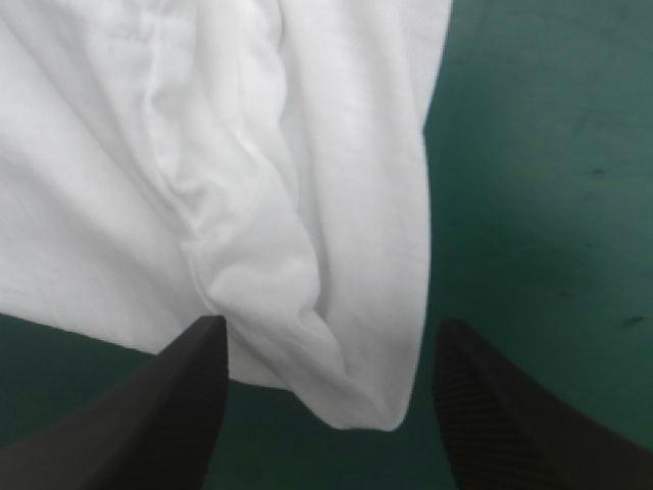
**Tell which is farther away: the T-shirt at pixel (254, 203) or pixel (217, 469).**
pixel (217, 469)

**Tell which is farther away: pixel (206, 354) or pixel (490, 110).**
pixel (490, 110)

**Tell which is farther away: pixel (268, 289) or pixel (116, 344).**
pixel (116, 344)

